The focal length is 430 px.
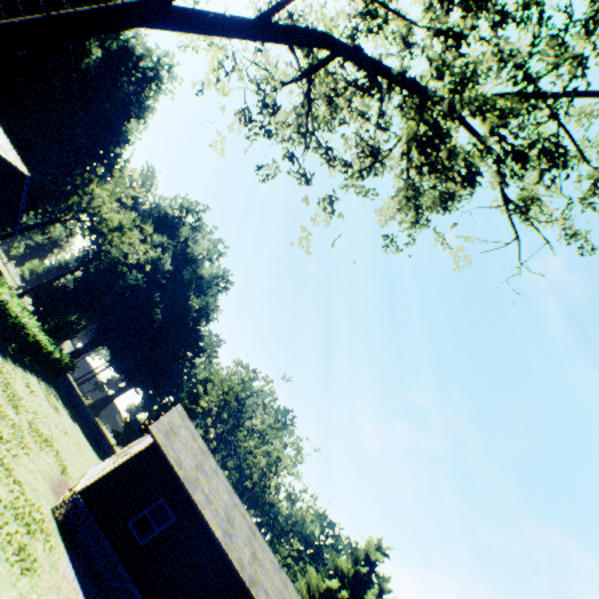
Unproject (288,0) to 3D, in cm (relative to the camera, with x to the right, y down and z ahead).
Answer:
(-32, -631, 970)

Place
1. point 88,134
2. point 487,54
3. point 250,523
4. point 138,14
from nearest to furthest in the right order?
point 138,14
point 487,54
point 250,523
point 88,134

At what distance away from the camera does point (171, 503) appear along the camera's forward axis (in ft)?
52.6

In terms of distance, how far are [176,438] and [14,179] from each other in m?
19.9

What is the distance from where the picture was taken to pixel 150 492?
15831mm

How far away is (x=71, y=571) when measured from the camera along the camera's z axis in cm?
1248

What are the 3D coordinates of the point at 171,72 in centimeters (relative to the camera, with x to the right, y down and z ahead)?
(-2187, -3743, 7257)

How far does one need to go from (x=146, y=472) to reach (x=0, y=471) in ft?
18.2

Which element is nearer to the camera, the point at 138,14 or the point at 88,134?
the point at 138,14

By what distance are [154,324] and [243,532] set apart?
45.0m

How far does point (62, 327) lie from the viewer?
46.2 meters

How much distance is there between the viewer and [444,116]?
38.6ft

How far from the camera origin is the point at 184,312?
6770cm

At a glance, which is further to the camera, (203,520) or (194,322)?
(194,322)

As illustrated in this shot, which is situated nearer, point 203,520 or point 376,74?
point 376,74

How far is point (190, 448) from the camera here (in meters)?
18.7

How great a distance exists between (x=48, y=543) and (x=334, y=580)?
1978 inches

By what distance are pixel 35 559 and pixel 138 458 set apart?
19.2 ft

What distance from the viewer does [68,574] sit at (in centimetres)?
1209

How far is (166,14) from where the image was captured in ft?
30.2

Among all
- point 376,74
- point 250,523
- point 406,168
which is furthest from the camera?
point 250,523

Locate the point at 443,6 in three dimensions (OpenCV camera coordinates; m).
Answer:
(3.67, -7.65, 12.46)

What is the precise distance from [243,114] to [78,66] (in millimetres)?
44458
